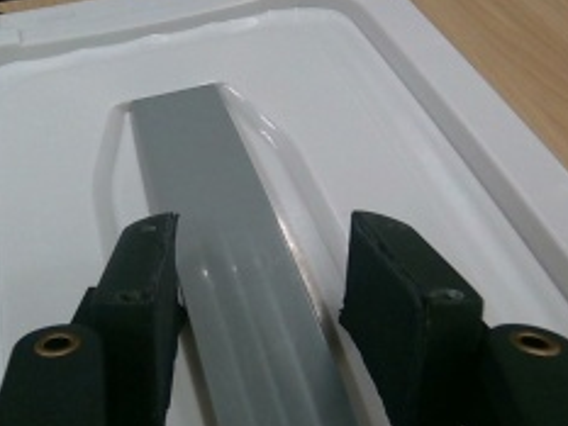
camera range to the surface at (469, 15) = 40.5 centimetres.
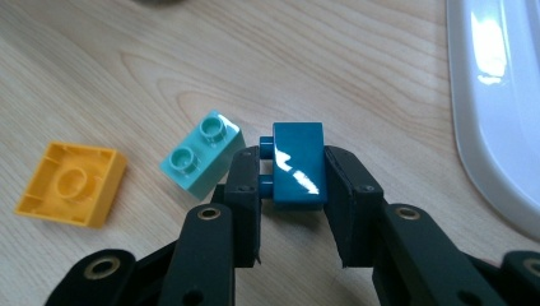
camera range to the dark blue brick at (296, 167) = 9.0 centimetres.
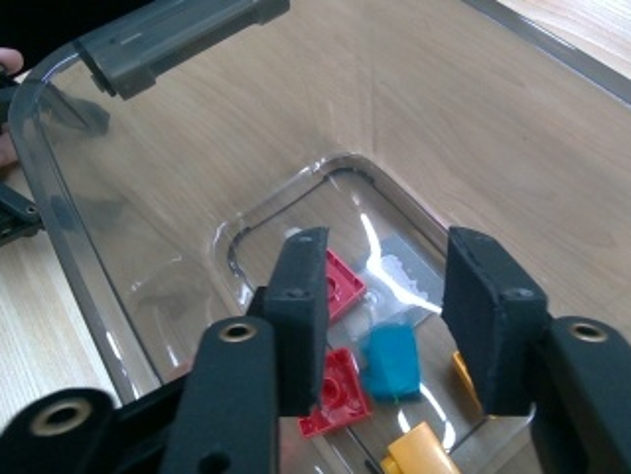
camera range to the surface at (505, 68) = 15.2 centimetres.
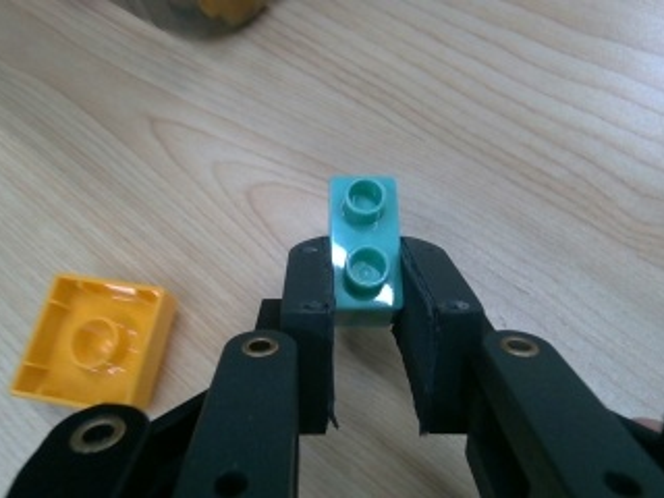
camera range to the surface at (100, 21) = 17.5 centimetres.
